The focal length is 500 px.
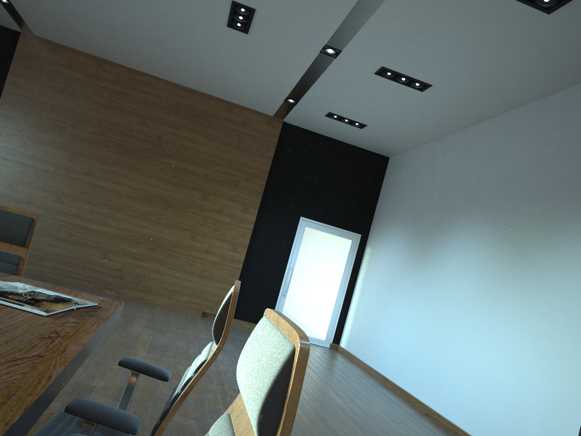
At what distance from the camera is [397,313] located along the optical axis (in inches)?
289

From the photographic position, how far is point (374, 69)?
587cm

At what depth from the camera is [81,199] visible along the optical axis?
8.21m

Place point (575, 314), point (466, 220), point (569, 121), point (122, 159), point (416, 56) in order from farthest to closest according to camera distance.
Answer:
point (122, 159) → point (466, 220) → point (416, 56) → point (569, 121) → point (575, 314)

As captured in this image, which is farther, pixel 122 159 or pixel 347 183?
pixel 347 183

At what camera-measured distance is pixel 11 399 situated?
1.06m

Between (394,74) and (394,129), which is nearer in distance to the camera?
(394,74)

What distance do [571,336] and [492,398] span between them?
108 centimetres

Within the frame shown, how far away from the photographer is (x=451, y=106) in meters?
6.31

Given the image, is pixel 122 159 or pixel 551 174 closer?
pixel 551 174

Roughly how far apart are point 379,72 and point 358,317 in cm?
434

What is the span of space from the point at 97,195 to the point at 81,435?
24.9 feet

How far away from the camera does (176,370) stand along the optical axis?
476cm

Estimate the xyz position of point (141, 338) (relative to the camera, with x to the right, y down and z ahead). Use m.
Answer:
(-1.70, 1.10, 5.73)

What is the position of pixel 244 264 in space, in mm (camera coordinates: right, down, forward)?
(-816, 416, 8875)

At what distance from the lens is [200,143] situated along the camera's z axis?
8603mm

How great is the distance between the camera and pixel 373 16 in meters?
4.75

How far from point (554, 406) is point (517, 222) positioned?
192 centimetres

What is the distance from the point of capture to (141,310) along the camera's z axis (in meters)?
7.63

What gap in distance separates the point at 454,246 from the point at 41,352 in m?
5.62

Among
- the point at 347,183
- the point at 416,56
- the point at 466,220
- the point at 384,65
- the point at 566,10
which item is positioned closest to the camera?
the point at 566,10

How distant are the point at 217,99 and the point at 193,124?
0.60m

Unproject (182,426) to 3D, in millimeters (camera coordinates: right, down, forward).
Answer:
(-728, 1248, 3387)
